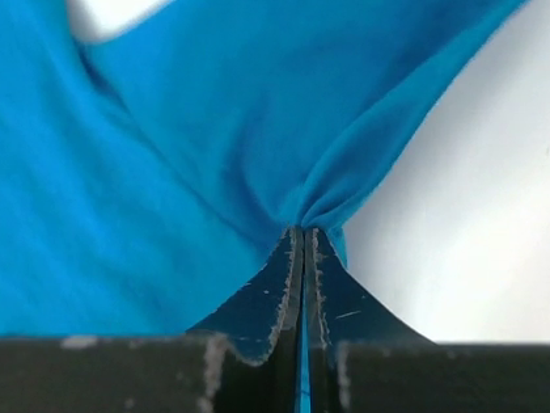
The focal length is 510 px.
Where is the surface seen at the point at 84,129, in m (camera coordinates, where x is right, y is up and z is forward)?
(-0.082, 0.033, 0.227)

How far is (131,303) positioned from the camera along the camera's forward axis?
9.59 inches

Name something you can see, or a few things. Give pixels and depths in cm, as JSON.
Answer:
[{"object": "cloth", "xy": [274, 116], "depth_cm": 21.0}]

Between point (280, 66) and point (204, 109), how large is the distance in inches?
1.40

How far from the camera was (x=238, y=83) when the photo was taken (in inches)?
8.24

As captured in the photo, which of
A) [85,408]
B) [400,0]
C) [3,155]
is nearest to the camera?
[85,408]

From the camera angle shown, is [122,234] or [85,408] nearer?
[85,408]

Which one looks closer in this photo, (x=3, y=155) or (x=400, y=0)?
(x=400, y=0)

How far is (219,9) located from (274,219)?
0.09 m

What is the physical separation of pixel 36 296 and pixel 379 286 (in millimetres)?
165

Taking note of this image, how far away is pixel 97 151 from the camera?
228mm

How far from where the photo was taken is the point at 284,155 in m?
0.21

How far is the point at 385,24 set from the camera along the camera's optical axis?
0.642ft

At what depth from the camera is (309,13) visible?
19.9 cm

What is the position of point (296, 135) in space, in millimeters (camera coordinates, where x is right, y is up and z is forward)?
(9, 29, 208)

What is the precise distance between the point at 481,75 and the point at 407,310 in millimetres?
96

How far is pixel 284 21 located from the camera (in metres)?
0.20

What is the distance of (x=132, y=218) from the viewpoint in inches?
9.16
